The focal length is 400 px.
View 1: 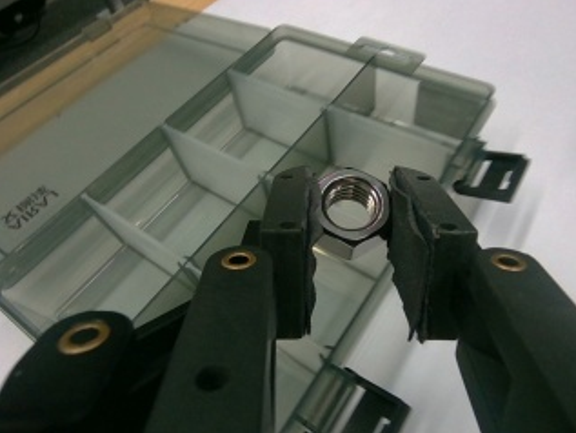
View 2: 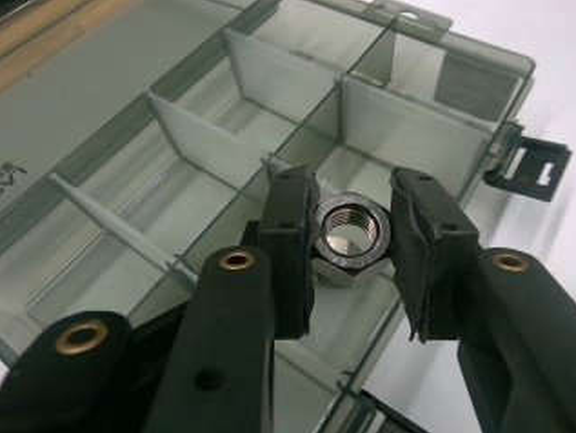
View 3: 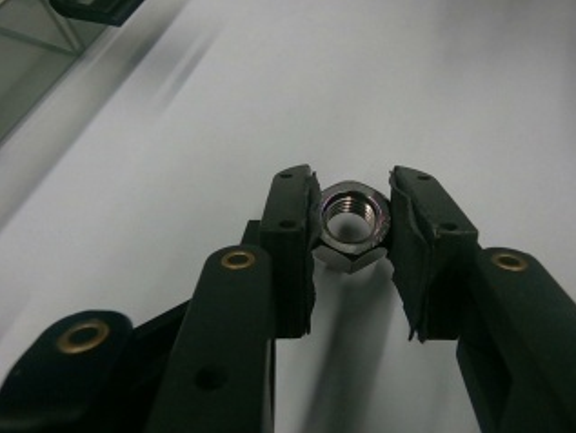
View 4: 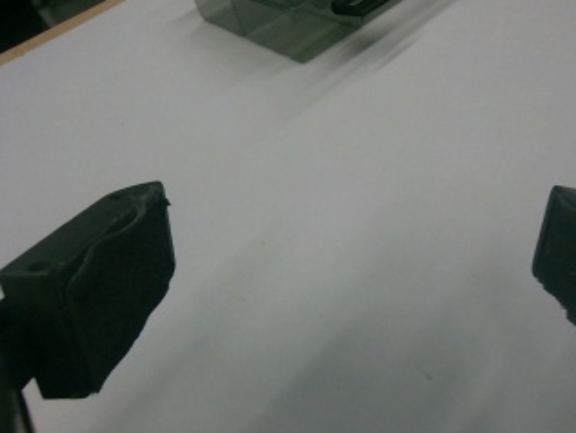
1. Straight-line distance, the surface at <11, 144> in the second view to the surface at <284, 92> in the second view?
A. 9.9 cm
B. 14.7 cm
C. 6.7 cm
B. 14.7 cm
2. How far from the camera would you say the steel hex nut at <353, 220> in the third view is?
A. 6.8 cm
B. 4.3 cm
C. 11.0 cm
C. 11.0 cm
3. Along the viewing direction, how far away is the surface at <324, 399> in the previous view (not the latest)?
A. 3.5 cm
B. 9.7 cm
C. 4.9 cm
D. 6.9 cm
B. 9.7 cm
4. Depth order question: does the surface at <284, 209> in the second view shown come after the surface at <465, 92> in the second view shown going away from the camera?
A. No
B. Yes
A. No
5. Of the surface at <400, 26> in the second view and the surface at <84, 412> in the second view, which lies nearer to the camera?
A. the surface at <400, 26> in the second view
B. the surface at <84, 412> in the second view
B. the surface at <84, 412> in the second view
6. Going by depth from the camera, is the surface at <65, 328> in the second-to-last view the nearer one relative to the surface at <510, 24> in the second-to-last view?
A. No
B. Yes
B. Yes
